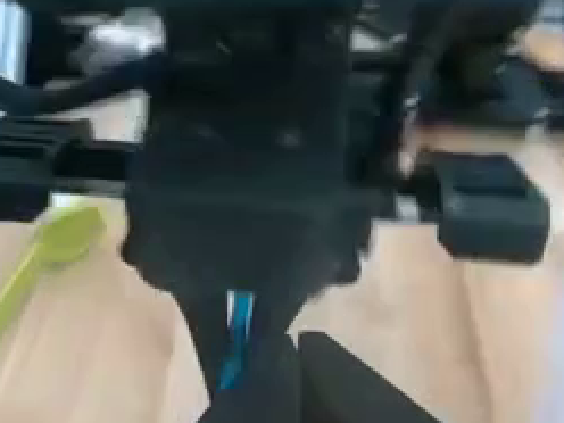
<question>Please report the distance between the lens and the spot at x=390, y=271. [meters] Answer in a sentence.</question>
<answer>The camera sees the spot at x=390, y=271 at a depth of 0.497 m.</answer>
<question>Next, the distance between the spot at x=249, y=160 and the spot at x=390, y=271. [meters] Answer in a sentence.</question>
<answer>The distance separating the spot at x=249, y=160 and the spot at x=390, y=271 is roughly 0.341 m.</answer>
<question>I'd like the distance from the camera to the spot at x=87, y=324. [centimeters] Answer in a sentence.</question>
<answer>From where the picture was taken, the spot at x=87, y=324 is about 43.4 cm away.</answer>
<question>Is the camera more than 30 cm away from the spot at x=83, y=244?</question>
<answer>Yes</answer>
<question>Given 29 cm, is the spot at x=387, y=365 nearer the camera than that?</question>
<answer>No</answer>
